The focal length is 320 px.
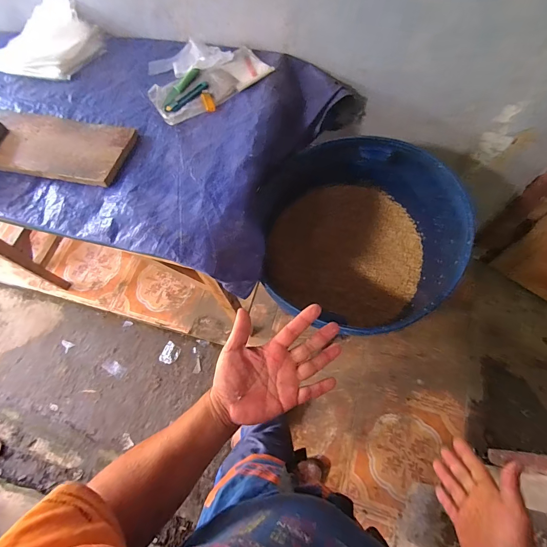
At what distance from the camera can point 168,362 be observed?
1.430 m

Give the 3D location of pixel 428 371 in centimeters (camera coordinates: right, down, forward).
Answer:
(62.0, 39.5, 131.2)

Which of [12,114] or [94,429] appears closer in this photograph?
[12,114]

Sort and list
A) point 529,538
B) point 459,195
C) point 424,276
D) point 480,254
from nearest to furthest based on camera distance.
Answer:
1. point 529,538
2. point 459,195
3. point 424,276
4. point 480,254

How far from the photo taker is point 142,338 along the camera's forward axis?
4.839 ft

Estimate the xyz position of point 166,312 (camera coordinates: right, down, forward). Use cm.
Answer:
(-49.3, 18.0, 148.6)

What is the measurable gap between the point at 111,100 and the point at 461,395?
5.274ft

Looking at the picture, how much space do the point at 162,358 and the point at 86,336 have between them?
0.392 metres

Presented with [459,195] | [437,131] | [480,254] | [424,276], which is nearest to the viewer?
[459,195]

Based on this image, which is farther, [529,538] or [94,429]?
[94,429]

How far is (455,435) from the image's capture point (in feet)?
4.045

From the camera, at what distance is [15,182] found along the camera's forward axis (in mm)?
755

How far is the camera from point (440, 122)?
3.325 feet

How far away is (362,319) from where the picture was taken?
125.1cm

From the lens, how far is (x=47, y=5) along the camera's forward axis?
3.160 feet

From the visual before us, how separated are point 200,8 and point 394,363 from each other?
4.610 feet

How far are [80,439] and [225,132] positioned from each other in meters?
1.312

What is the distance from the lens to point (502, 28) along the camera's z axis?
2.537ft

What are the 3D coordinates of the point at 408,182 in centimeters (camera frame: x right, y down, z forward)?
(45.7, -31.0, 110.0)

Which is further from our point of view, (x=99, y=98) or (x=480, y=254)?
(x=480, y=254)

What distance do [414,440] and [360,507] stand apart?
303mm

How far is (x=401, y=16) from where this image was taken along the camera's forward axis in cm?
81.1

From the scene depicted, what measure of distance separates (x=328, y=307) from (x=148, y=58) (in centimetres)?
102.3
